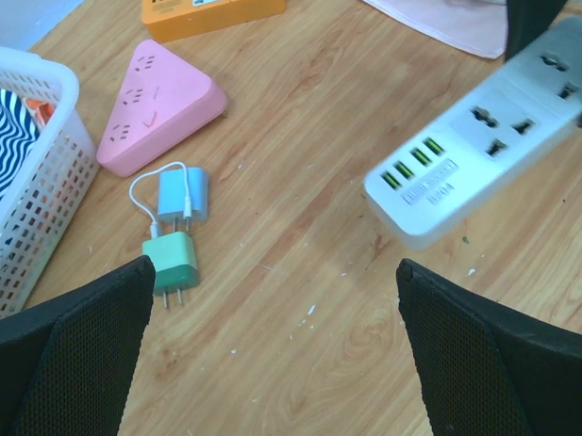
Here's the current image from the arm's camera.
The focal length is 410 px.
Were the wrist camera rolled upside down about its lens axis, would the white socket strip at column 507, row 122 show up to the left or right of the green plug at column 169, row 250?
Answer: left
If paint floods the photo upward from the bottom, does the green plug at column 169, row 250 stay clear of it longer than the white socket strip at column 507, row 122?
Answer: no
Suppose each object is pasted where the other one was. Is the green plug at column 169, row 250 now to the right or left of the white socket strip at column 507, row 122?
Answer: right
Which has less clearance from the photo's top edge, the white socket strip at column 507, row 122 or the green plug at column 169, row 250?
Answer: the white socket strip
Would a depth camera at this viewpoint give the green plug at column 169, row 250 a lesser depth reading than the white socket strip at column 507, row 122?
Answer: no
